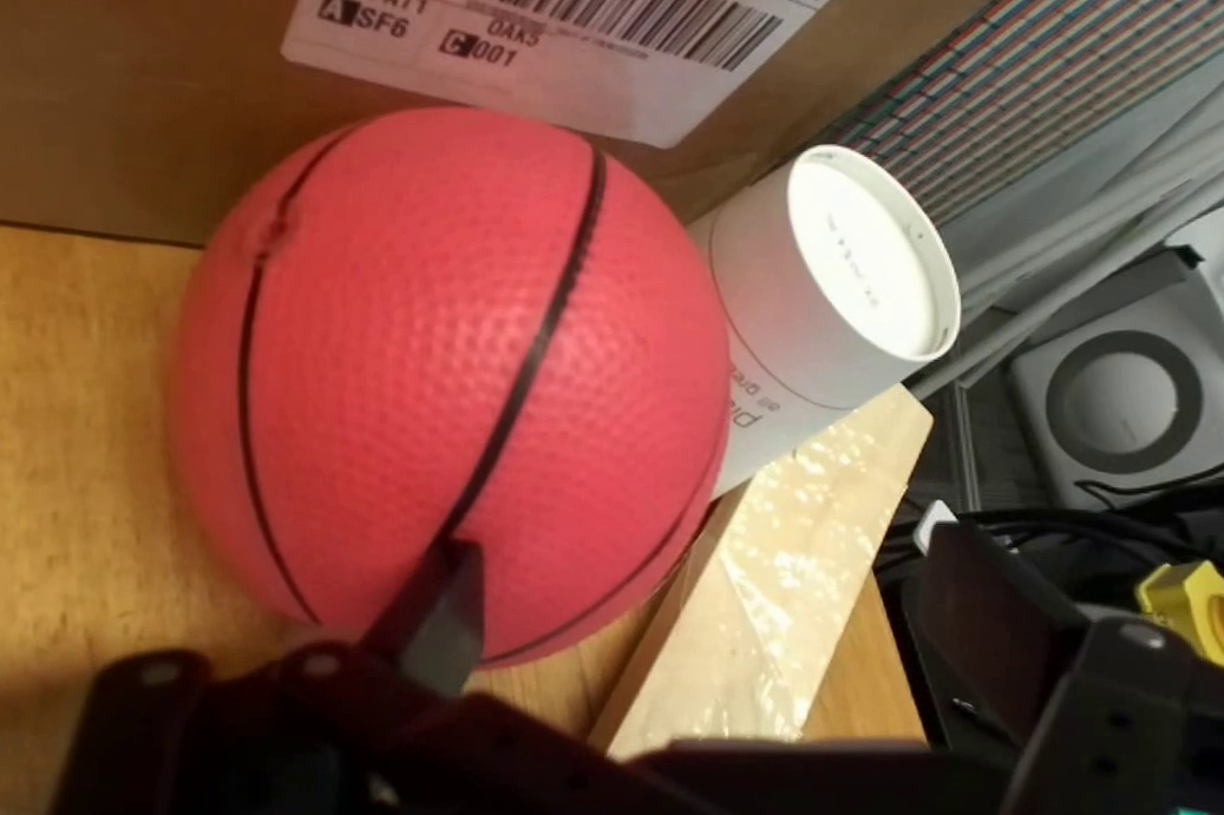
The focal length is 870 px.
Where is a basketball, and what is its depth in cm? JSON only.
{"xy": [458, 355], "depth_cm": 14.0}
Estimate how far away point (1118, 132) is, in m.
1.39
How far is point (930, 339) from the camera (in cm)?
22.1
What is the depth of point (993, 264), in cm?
160.5
